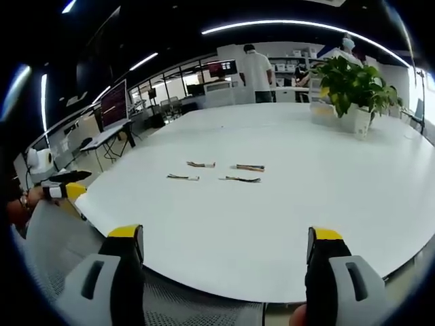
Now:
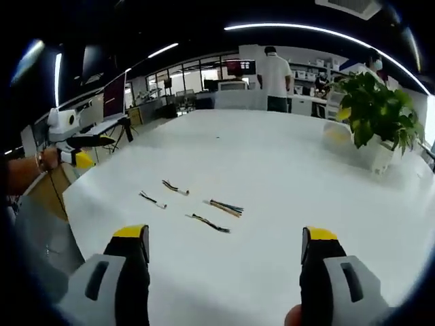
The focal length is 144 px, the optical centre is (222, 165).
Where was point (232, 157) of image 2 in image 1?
[240, 138]
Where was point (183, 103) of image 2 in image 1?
[169, 111]
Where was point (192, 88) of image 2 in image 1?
[175, 95]
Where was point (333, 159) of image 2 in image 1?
[322, 129]
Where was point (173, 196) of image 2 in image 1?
[202, 170]
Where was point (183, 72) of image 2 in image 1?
[165, 81]
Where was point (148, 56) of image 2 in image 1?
[130, 69]
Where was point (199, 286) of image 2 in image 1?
[252, 223]
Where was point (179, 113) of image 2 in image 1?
[166, 121]
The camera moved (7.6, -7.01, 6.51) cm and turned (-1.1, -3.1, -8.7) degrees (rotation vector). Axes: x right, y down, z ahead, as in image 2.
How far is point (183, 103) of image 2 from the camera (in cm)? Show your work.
Match in image 1: (169, 111)
Lens distortion: too large to triangulate
Depth ≈ 524.7 cm
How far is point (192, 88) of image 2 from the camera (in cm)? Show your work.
Match in image 1: (175, 95)
Lens distortion: too large to triangulate
Depth ≈ 543.6 cm
